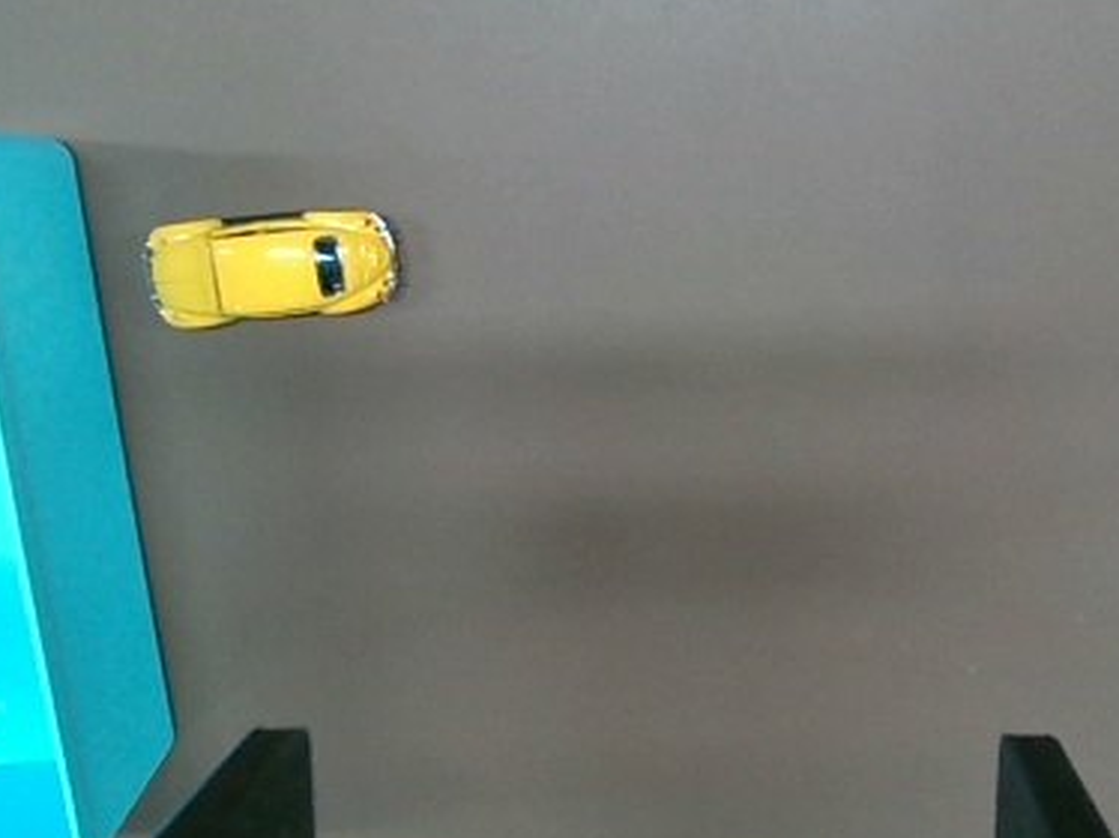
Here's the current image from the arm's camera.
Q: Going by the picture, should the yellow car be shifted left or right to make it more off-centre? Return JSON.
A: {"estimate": "left"}
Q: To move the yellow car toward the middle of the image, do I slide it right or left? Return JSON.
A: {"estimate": "right"}
